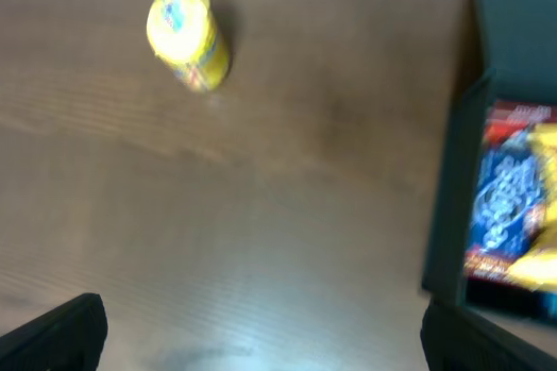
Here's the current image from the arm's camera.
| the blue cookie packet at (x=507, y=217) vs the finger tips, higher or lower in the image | Higher |
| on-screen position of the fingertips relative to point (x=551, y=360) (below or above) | Above |
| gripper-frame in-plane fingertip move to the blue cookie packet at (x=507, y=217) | Right by 180 millimetres and down by 54 millimetres |
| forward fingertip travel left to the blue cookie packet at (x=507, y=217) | 145 millimetres |
